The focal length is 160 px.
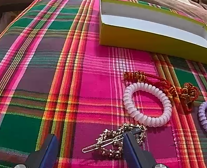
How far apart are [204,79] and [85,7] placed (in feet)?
0.933

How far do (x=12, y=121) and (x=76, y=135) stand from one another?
0.060 metres

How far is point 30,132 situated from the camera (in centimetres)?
11.9

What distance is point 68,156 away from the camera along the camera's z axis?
0.369 feet

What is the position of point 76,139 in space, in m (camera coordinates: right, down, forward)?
(-0.022, 0.046, 0.124)

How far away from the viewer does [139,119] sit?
0.142 metres

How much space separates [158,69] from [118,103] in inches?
3.46

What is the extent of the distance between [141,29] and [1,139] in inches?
11.14

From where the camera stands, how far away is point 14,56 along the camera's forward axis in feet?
0.603

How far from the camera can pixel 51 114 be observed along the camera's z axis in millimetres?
136

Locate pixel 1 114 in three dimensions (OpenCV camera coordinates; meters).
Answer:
(-0.094, 0.027, 0.124)

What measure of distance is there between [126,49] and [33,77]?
134 mm

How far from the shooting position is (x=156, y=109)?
6.28 inches

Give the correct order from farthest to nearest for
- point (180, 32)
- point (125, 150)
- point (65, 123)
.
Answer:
point (180, 32) > point (65, 123) > point (125, 150)

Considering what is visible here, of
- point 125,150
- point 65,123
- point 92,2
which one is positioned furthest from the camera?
point 92,2

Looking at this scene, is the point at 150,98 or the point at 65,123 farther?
the point at 150,98

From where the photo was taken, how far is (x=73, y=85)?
165mm

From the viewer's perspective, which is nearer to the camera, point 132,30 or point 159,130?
point 159,130

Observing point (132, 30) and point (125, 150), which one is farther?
point (132, 30)

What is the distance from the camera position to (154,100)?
0.551 feet

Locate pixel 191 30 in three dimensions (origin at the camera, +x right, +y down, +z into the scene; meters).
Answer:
(0.224, -0.138, 0.344)

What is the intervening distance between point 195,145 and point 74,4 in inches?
14.29

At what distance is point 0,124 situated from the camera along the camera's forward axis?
11.7 centimetres
